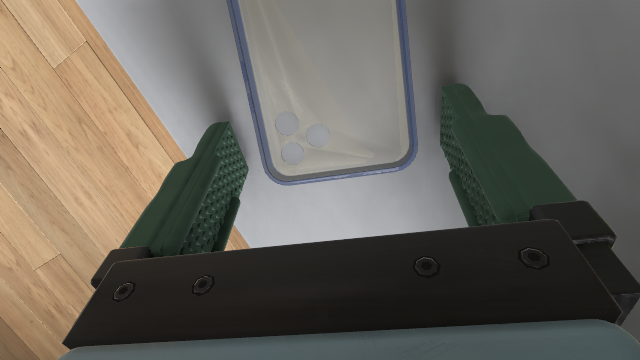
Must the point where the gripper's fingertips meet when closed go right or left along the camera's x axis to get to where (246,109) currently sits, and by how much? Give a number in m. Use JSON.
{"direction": "left", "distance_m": 0.043}

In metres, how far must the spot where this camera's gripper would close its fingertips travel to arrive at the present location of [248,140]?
0.045

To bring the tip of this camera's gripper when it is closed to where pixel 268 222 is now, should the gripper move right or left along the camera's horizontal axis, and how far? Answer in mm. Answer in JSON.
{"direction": "left", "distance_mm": 34}

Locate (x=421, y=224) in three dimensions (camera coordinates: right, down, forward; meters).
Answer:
(0.051, 0.022, 0.169)

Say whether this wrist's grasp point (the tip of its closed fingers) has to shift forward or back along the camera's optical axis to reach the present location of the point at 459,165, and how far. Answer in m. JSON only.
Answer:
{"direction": "back", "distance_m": 0.029}

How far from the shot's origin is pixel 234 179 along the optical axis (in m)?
0.148

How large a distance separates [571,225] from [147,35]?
6.99 inches

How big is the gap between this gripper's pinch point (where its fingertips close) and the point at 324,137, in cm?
1.1

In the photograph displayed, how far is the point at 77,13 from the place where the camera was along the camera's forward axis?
0.908m

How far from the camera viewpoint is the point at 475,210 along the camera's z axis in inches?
4.32

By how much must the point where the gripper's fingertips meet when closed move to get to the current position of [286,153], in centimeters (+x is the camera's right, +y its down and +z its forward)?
(-2.4, 0.9, 1.4)

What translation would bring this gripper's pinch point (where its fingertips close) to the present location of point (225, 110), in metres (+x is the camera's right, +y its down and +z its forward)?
(-0.053, -0.012, 0.012)

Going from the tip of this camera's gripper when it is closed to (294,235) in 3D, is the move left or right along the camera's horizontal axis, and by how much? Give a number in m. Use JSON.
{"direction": "left", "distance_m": 0.021}

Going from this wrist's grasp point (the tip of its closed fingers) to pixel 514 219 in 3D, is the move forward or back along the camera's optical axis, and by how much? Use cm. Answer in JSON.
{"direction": "back", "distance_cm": 7.3}

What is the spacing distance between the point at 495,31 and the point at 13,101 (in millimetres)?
1327

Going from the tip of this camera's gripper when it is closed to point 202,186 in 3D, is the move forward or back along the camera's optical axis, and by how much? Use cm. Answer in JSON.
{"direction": "back", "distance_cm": 3.7}

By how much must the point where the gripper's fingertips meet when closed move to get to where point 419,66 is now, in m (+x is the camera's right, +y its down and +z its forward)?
(0.037, -0.028, -0.004)

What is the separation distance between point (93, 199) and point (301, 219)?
45.14 inches

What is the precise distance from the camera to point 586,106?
0.476ft

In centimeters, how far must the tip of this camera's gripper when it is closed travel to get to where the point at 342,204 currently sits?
3.9
